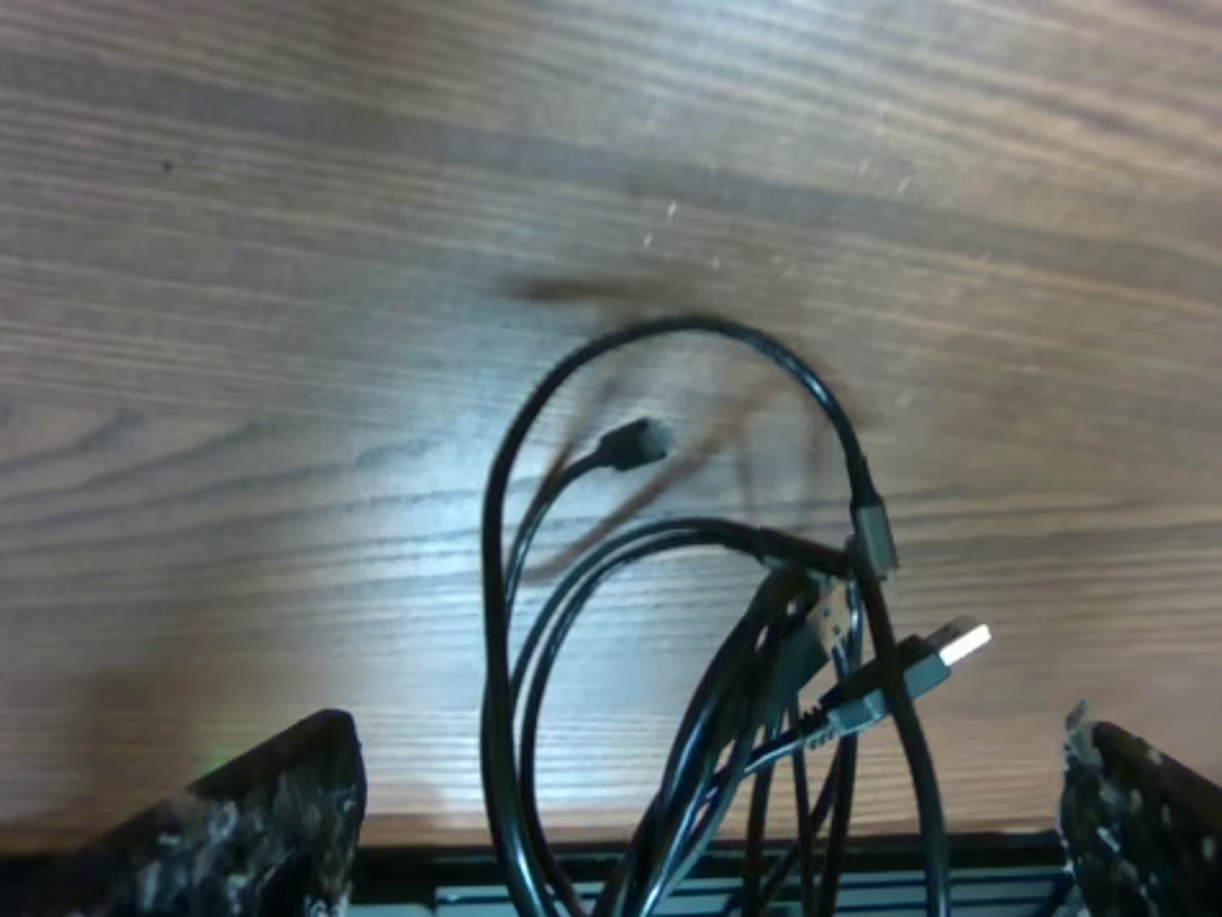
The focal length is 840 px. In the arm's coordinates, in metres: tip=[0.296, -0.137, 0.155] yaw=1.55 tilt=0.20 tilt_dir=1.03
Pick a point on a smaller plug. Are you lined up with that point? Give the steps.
Smaller plug: at (635, 445)
Where the gripper would land: (619, 277)
Error right in the picture ≈ 0.002 m
Error up in the picture ≈ -0.055 m
Picture right, in the arm's axes = (cos(yaw), sin(yaw)) = (cos(1.55), sin(1.55)) = (0.021, 1.000)
Picture up, in the arm's axes = (-sin(yaw), cos(yaw)) = (-1.000, 0.021)
Move = error right × picture right + error up × picture up = 0.002 × (0.021, 1.000) + (-0.055) × (-1.000, 0.021) = (0.055, 0.001) m
Target = tip + move = (0.296, -0.137) + (0.055, 0.001) = (0.351, -0.136) m
Distance to move = √(0.055² + 0.001²) = 0.055 m
Lined up (within 0.02 m)? 0.055 ≥ 0.02, so no
